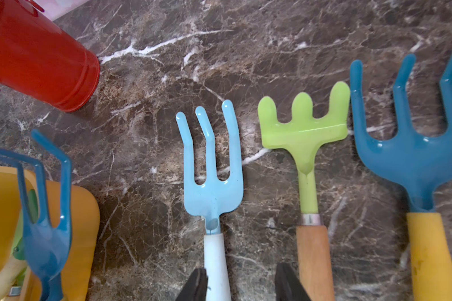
[request] Shove the wooden handle at (312, 237) away from the red cup at (21, 52): does it go left or right in this picture?
[reply] right
[request] Name the side of the wooden handle at (312, 237) where the red cup at (21, 52) is, left or right.
[reply] left
